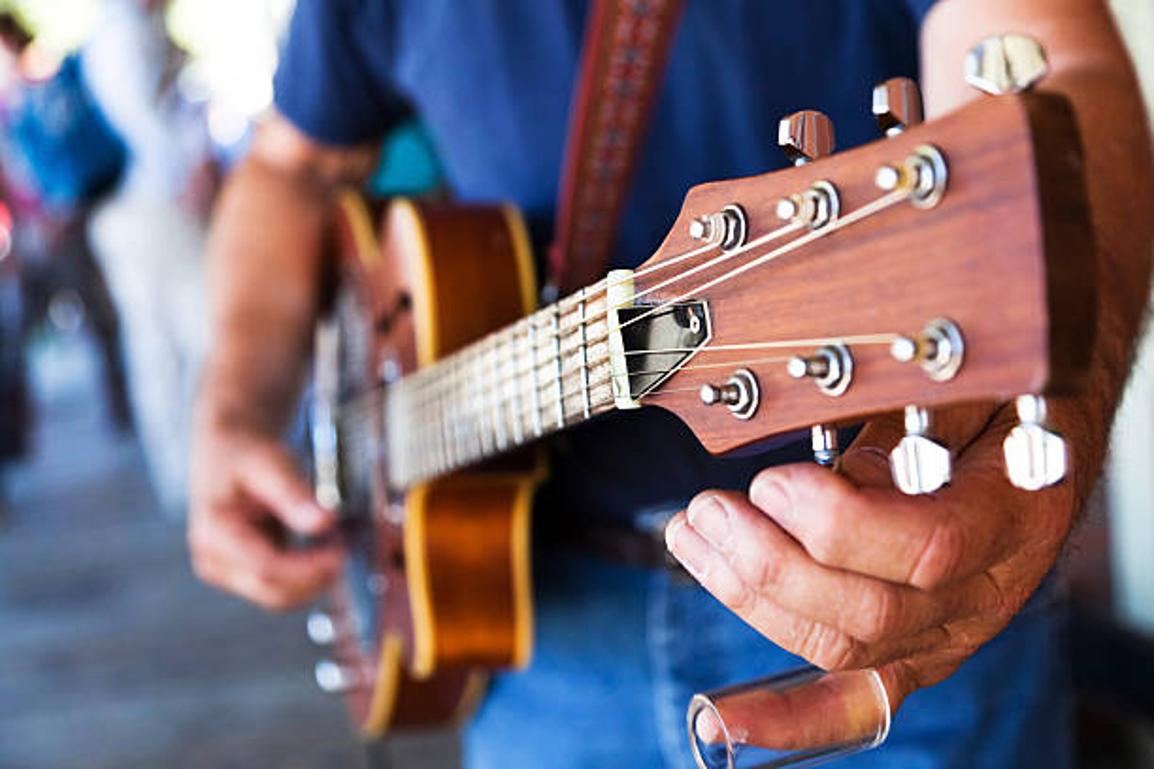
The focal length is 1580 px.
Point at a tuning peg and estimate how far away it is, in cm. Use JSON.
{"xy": [1034, 447], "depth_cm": 55.7}
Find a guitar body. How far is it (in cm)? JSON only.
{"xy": [438, 526], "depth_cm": 104.5}
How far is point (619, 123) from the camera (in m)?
0.92
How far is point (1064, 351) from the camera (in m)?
0.55
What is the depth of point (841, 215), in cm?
60.9
